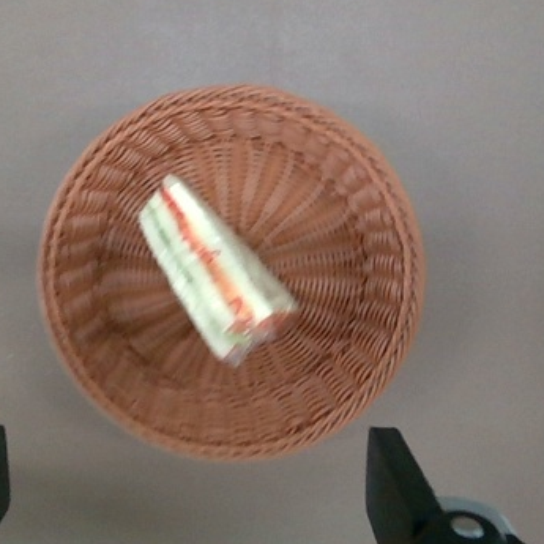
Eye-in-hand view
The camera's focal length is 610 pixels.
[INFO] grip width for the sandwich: 2.3 in.
